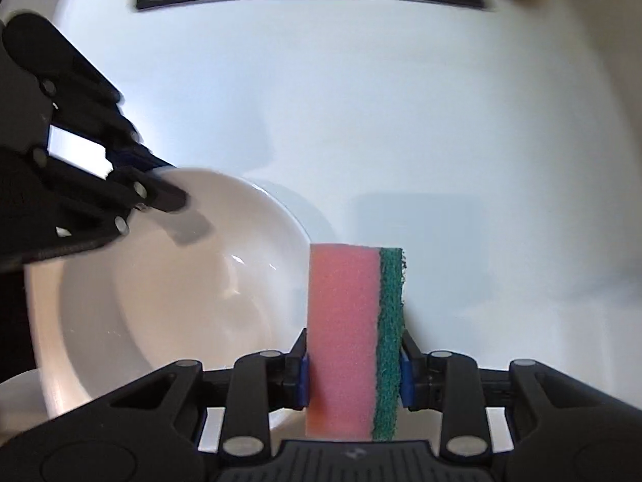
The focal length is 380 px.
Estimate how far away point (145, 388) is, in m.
0.072
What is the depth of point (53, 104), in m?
0.130
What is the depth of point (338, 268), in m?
0.118
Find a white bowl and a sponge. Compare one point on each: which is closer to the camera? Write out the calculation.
White bowl: pixel (208, 282), depth ~ 25.9 cm
Sponge: pixel (356, 308), depth ~ 11.5 cm
Comparison: 11.5 < 25.9
Closer: sponge
